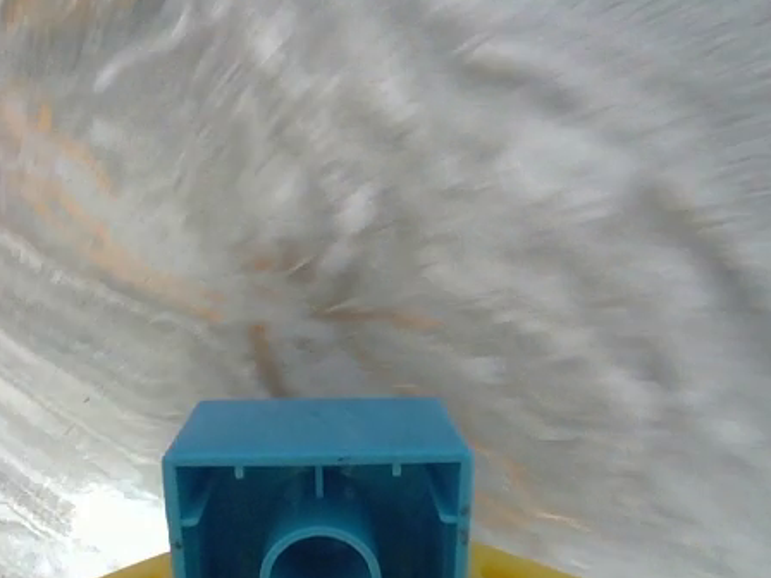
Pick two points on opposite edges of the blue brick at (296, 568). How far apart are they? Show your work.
True size ≈ 3.0 cm
Edge pixels: (174, 568), (465, 568)
Size in pixels = 465 - 174 = 291 px
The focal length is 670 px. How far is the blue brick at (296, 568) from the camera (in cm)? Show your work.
Depth = focal length · true size / size in pixels = 670 · 3.0 / 291 = 6.9 cm
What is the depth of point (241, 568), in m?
0.082
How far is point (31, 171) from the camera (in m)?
0.117
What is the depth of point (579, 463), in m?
0.122
